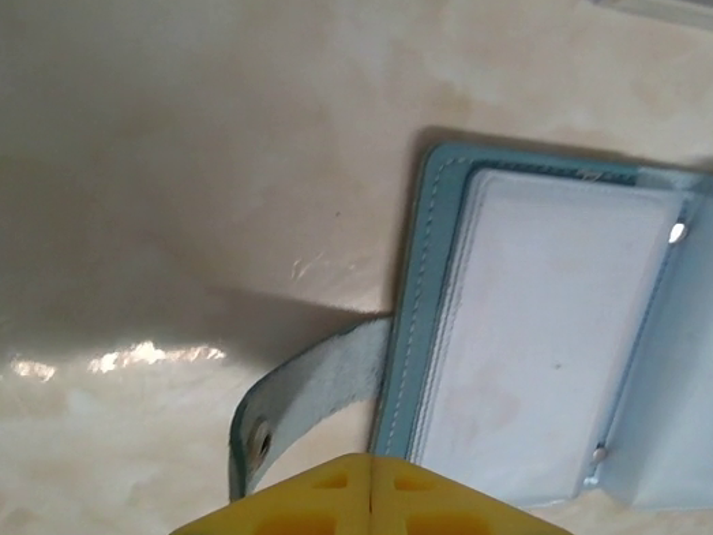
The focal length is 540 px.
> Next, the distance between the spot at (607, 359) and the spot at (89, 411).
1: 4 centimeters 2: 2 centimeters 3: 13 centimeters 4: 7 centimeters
3
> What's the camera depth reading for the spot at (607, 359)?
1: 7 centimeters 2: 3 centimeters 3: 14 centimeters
3
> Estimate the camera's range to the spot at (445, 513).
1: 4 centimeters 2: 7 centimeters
2
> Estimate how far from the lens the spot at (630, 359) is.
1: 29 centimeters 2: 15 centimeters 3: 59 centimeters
2
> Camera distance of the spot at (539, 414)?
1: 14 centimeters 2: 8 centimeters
1
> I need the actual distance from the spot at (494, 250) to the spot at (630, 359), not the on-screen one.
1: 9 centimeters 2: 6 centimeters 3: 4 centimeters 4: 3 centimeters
2
